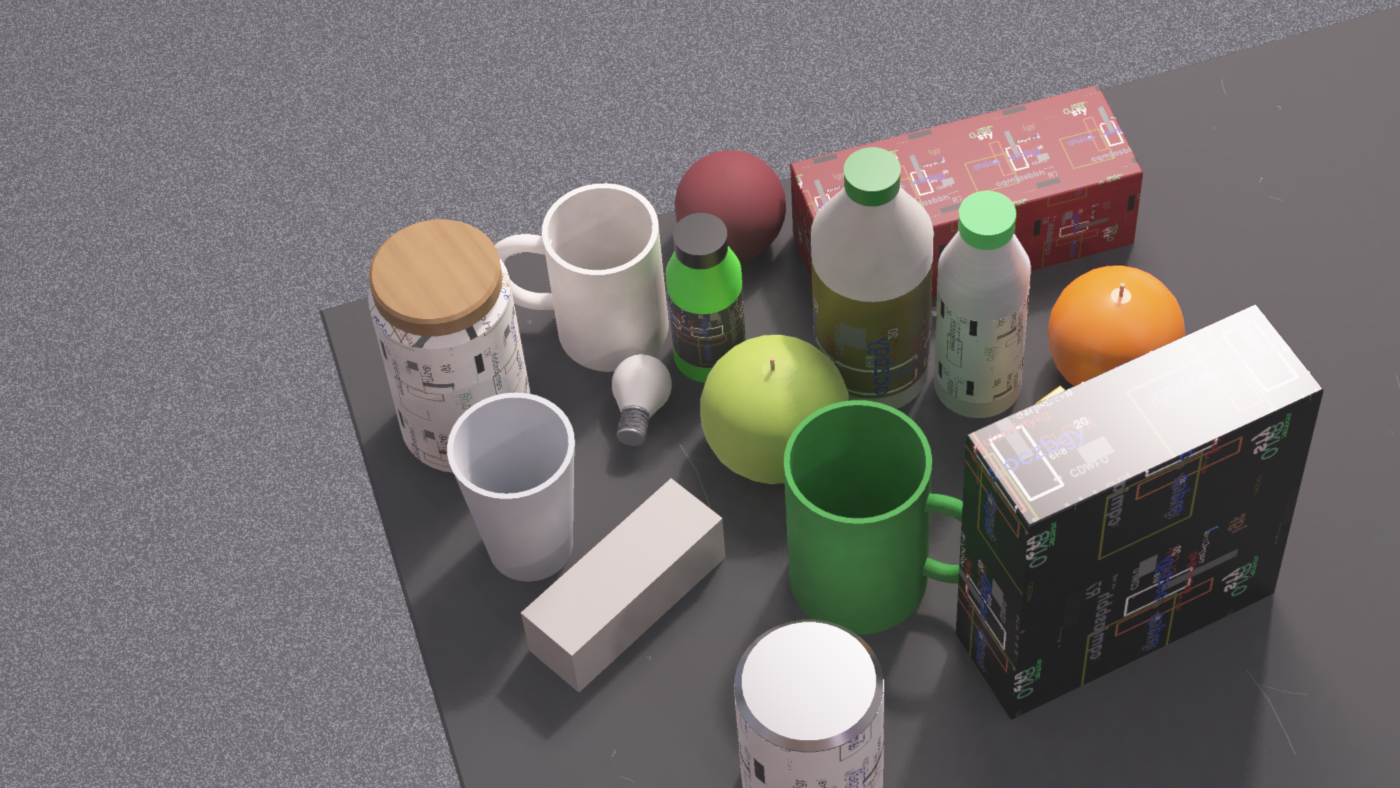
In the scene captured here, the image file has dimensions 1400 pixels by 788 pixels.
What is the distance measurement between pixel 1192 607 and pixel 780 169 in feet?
4.77

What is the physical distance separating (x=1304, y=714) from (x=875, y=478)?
0.26m

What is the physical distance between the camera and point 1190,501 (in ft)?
4.28

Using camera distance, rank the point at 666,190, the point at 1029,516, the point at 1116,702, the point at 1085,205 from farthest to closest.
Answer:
the point at 666,190
the point at 1085,205
the point at 1116,702
the point at 1029,516

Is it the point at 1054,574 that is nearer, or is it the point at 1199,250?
the point at 1054,574

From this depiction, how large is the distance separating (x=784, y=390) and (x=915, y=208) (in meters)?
0.12

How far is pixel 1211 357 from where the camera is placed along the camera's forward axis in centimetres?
129.5

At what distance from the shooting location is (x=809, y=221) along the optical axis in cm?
153.3

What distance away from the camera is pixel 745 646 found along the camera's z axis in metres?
1.44

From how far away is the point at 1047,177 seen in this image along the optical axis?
1.53m

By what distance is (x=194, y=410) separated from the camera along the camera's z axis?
8.730 ft

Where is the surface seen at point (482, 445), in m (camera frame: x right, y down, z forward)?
(-0.118, 0.028, 1.436)

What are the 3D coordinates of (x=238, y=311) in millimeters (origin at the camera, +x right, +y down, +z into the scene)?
(-478, -85, 2730)

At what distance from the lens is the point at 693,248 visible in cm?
145.5

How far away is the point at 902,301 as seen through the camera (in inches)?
56.72

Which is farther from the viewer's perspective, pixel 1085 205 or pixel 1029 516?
pixel 1085 205
